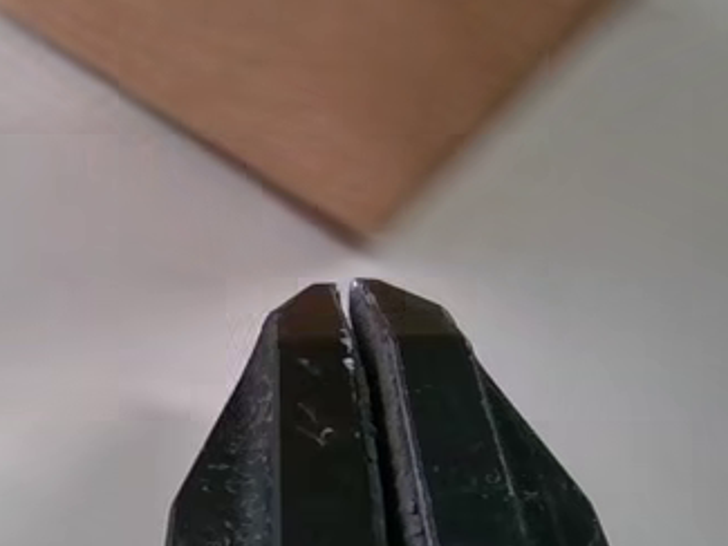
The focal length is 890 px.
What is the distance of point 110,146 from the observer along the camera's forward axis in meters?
0.118

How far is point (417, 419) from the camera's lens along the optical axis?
69mm

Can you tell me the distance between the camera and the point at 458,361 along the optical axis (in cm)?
7.4

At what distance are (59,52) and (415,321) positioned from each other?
0.237ft

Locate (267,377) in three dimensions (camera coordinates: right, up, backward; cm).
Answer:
(-0.8, -0.9, -7.3)

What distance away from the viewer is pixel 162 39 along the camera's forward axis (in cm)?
11.0

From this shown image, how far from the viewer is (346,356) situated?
0.075 m

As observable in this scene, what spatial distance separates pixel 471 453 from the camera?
67 millimetres

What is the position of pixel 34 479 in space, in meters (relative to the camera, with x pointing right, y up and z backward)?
(-0.036, -0.023, -0.094)

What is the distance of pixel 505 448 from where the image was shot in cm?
6.8

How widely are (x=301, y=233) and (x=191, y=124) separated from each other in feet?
0.072

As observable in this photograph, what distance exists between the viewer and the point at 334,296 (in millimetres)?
84

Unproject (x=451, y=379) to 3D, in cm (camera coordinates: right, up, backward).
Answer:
(0.7, -0.8, -7.2)

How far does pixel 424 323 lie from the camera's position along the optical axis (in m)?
0.077
